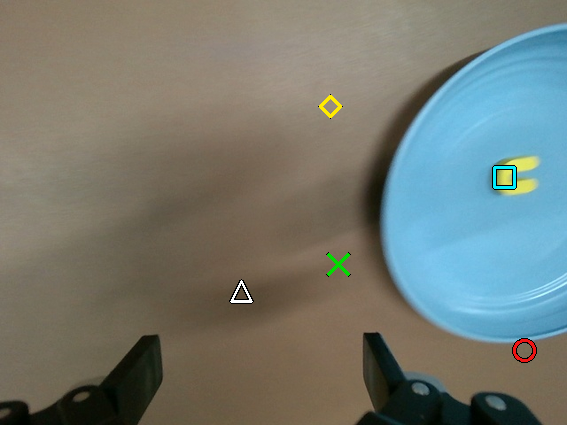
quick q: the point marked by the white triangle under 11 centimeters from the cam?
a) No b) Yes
a)
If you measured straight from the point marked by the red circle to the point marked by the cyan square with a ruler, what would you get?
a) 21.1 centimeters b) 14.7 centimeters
b)
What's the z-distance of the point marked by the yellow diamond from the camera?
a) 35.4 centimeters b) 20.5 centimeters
b)
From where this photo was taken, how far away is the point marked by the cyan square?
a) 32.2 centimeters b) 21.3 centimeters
b)
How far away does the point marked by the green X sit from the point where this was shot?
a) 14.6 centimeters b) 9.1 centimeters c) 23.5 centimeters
c)
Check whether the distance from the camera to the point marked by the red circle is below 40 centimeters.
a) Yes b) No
a)
